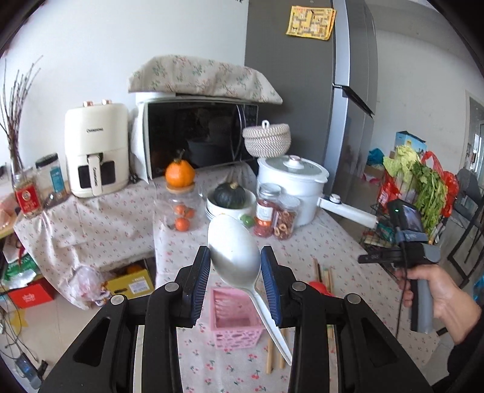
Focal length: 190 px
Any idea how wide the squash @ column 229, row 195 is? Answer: 3.9 inches.
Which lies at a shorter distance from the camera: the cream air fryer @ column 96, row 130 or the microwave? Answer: The cream air fryer.
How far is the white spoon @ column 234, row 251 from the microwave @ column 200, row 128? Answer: 22.3 inches.
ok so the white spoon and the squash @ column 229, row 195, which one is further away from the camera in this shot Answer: The squash.
